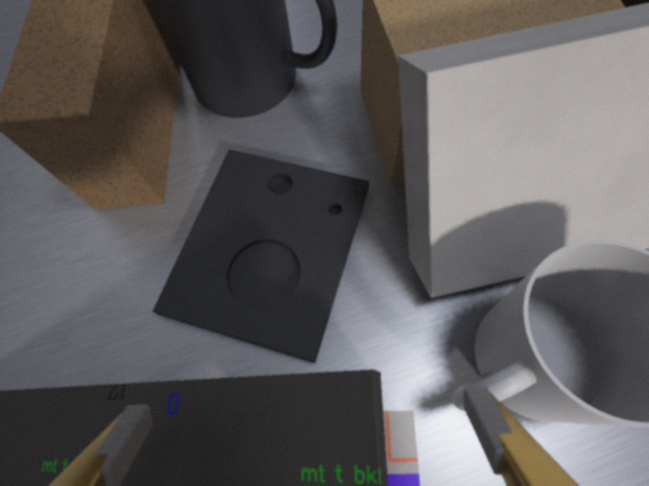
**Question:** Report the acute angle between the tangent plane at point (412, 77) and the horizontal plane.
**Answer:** 90°.

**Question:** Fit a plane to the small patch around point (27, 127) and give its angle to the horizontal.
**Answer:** 90°.

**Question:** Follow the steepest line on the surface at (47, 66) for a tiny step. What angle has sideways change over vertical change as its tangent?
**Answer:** 90°.

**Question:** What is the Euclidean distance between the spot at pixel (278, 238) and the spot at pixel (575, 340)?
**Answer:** 0.177 m.

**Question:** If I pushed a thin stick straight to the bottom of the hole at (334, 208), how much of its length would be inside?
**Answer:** 0.008 m.

